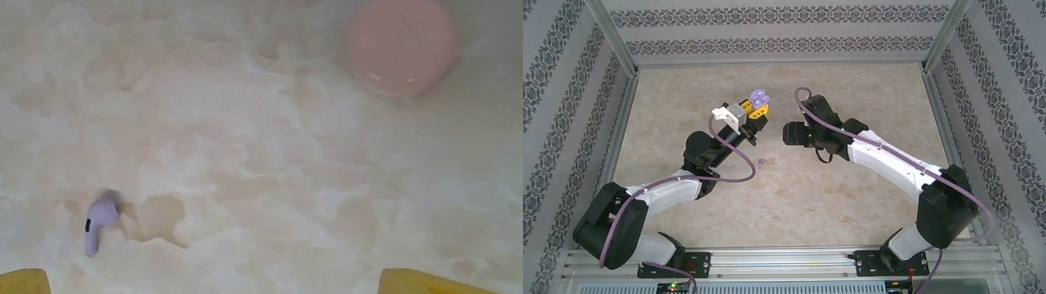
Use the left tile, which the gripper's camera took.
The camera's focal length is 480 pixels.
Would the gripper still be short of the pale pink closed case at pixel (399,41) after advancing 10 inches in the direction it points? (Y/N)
N
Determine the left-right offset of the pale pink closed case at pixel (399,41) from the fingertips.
8.5 centimetres right
